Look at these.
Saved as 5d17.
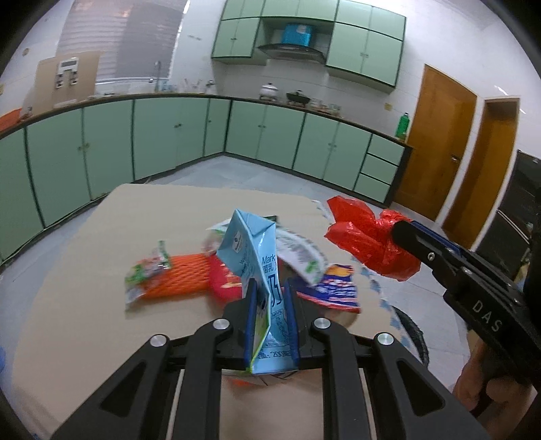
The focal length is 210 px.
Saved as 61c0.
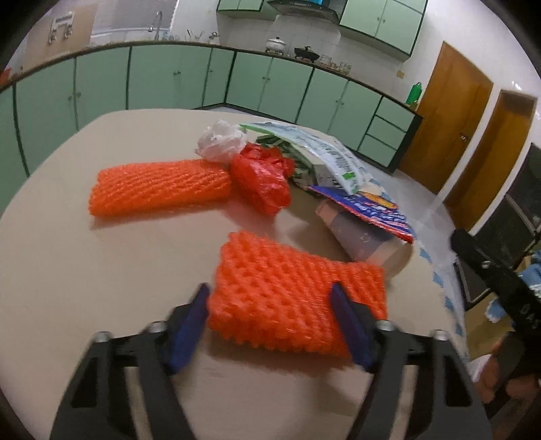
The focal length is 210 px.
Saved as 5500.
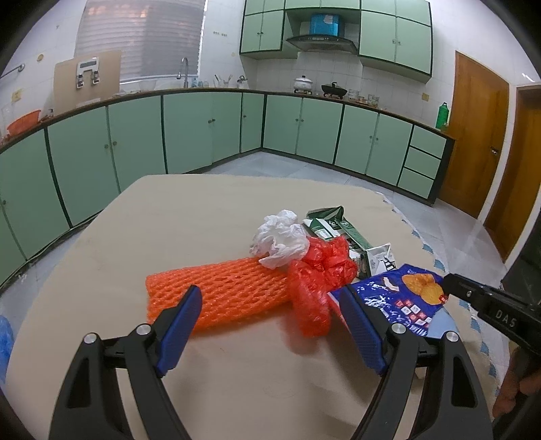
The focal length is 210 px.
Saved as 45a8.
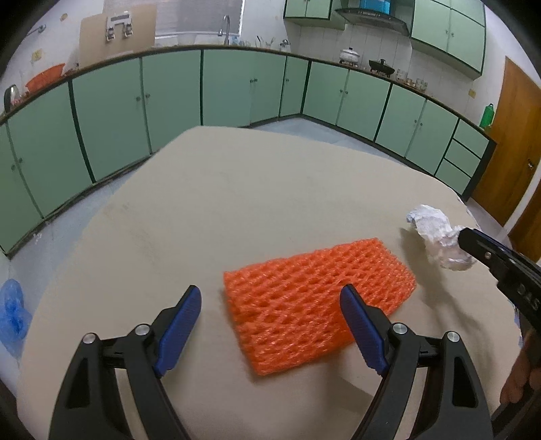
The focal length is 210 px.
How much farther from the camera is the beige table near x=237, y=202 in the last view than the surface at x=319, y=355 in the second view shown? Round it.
9 cm.
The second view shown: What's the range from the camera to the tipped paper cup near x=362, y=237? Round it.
Around 15 cm.
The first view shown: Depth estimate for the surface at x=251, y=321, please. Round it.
Around 8 cm.
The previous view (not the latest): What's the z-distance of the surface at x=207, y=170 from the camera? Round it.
Around 182 cm.
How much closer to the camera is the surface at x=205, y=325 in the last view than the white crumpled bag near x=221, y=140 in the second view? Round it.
6 cm.
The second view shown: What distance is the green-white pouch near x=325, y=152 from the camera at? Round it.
Around 19 cm.
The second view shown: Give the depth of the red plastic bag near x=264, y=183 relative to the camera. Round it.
Around 17 cm.
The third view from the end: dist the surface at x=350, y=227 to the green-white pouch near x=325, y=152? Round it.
Around 8 cm.
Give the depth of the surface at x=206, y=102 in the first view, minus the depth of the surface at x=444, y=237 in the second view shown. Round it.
40 cm.
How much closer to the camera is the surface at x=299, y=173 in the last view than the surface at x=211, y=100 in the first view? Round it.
157 cm.
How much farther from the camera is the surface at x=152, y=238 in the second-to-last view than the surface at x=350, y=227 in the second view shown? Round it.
8 cm.
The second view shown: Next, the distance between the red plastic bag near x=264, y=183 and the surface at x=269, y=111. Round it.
Around 225 cm.
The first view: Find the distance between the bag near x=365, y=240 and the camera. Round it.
Around 14 cm.
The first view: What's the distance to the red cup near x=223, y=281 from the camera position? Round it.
Around 21 cm.
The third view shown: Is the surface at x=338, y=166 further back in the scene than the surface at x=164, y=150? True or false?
True.
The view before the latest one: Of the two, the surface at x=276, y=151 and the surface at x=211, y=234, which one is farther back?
The surface at x=276, y=151.
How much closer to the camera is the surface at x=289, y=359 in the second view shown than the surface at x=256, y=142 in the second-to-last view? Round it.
220 cm.
